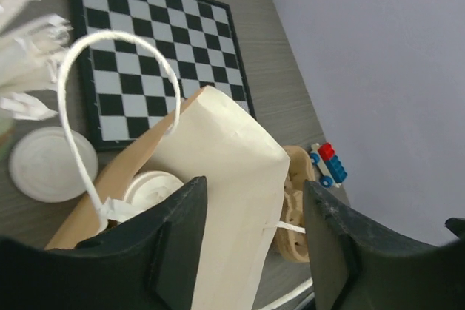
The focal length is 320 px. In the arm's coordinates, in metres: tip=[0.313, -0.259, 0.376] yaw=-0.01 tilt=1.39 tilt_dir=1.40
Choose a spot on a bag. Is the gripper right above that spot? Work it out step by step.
Bag: pixel (216, 145)
Going straight down, the gripper lands at: (70, 254)
Error right in the picture ≈ 0.065 m
Error up in the picture ≈ 0.093 m
Picture right, in the arm's axes = (cos(yaw), sin(yaw)) = (cos(-0.01), sin(-0.01)) = (1.000, -0.010)
Picture up, in the arm's axes = (-sin(yaw), cos(yaw)) = (0.010, 1.000)
Move = error right * picture right + error up * picture up = 0.065 * (1.000, -0.010) + 0.093 * (0.010, 1.000) = (0.066, 0.092) m
Target = tip + move = (0.313, -0.259) + (0.066, 0.092) = (0.379, -0.167) m
Length of the move = sqrt(0.066^2 + 0.092^2) = 0.113 m
Lined up (within 0.02 m)? 0.113 >= 0.02, so no
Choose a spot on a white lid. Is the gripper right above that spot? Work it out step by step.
White lid: pixel (42, 165)
Going straight down, the gripper lands at: (70, 254)
Error right in the picture ≈ -0.055 m
Error up in the picture ≈ 0.102 m
Picture right, in the arm's axes = (cos(yaw), sin(yaw)) = (cos(-0.01), sin(-0.01)) = (1.000, -0.010)
Picture up, in the arm's axes = (-sin(yaw), cos(yaw)) = (0.010, 1.000)
Move = error right * picture right + error up * picture up = -0.055 * (1.000, -0.010) + 0.102 * (0.010, 1.000) = (-0.054, 0.103) m
Target = tip + move = (0.313, -0.259) + (-0.054, 0.103) = (0.259, -0.156) m
Length of the move = sqrt((-0.054)^2 + 0.103^2) = 0.116 m
Lined up (within 0.02 m)? 0.116 >= 0.02, so no
